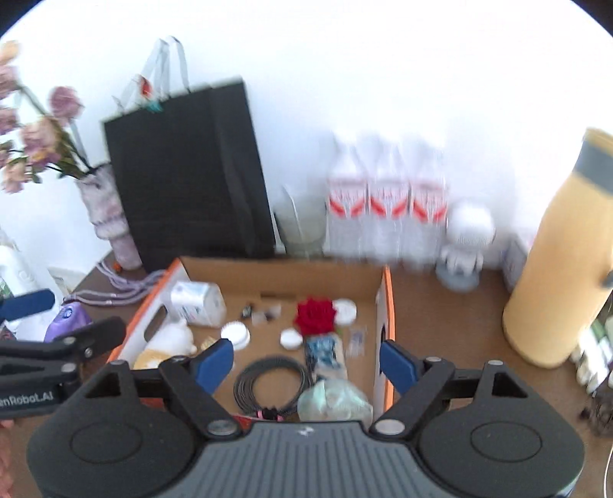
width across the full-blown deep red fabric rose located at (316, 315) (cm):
5.1
